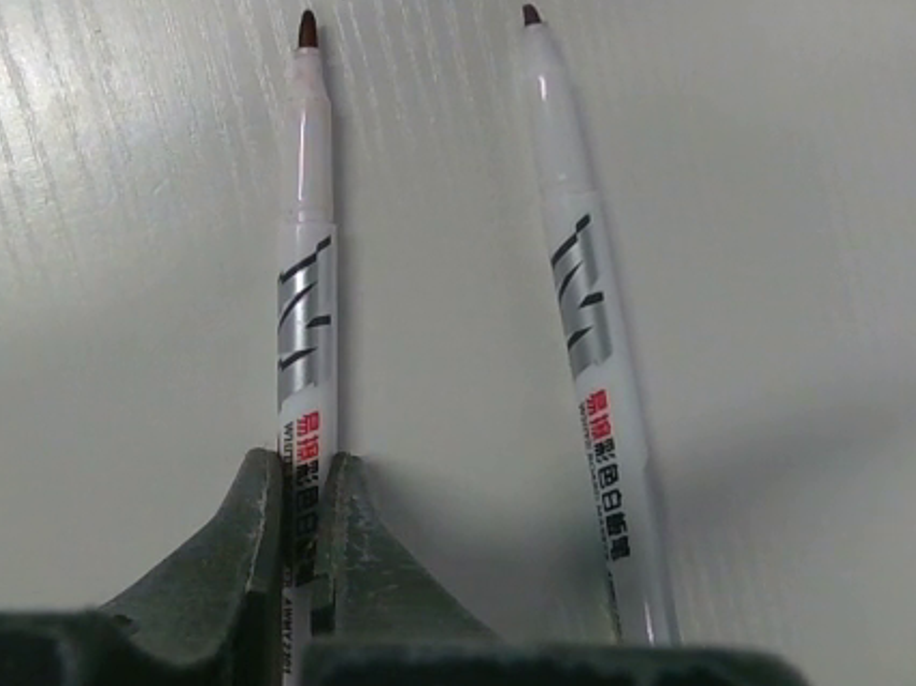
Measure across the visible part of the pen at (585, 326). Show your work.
Real size: about 1.1 cm
Opposite edges: (563, 331), (622, 320)
Size in the image = sqrt((622 - 563)^2 + (331 - 320)^2) = 60 px
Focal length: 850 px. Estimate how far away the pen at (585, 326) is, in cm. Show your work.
Distance = focal length * real size / size in the image = 850 * 1.1 / 60 = 15.6 cm
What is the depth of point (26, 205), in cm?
14.5
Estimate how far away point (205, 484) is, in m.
0.149
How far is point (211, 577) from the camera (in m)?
0.092
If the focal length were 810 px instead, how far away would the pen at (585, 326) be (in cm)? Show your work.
Distance = focal length * real size / size in the image = 810 * 1.1 / 60 = 14.9 cm
